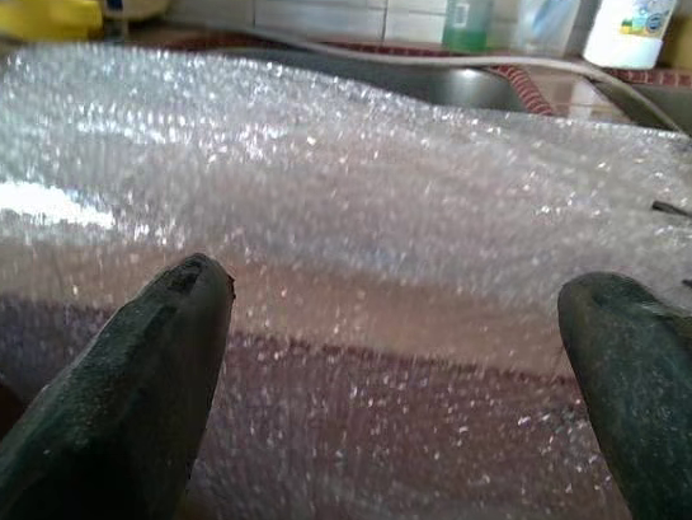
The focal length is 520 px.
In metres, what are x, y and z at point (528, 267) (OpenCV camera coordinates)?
(0.084, 0.003, 0.238)

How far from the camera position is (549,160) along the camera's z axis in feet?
0.983

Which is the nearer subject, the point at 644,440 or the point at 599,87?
the point at 644,440

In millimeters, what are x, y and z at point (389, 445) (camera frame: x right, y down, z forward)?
(27, 121, 335)

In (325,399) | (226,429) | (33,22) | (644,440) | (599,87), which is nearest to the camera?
(644,440)

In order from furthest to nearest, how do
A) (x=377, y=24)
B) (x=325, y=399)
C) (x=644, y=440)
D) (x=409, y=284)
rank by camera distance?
(x=377, y=24) → (x=325, y=399) → (x=409, y=284) → (x=644, y=440)

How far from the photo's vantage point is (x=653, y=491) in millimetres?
71

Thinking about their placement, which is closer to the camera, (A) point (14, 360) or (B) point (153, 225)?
(B) point (153, 225)

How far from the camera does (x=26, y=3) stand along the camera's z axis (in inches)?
17.29

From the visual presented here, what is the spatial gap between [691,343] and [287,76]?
33.2 centimetres

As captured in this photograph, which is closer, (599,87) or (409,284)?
(409,284)

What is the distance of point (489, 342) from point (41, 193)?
0.241m

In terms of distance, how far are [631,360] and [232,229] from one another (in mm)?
203

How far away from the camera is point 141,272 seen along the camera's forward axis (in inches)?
10.50

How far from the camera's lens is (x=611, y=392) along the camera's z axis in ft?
0.265

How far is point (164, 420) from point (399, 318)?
0.191 metres

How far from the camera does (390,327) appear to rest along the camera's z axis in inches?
10.19

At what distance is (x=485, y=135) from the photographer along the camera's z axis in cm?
31.2

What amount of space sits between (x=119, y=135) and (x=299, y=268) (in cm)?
14.5

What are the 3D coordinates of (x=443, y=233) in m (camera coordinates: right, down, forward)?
(0.047, -0.013, 0.251)

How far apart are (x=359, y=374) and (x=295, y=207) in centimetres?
10.4

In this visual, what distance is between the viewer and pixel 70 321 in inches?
13.03

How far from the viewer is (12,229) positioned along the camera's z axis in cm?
26.8
